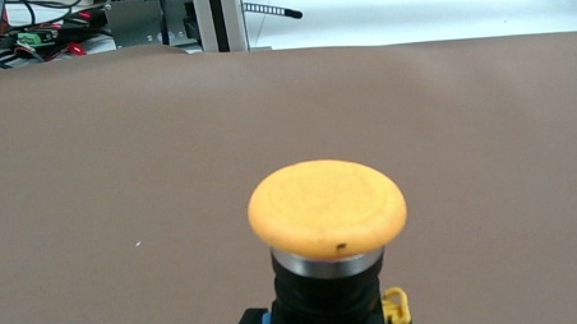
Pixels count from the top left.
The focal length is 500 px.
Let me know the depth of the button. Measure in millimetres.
In camera coordinates, the button has a depth of 111 mm.
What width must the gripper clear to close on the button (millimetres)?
The breadth of the button is about 38 mm.
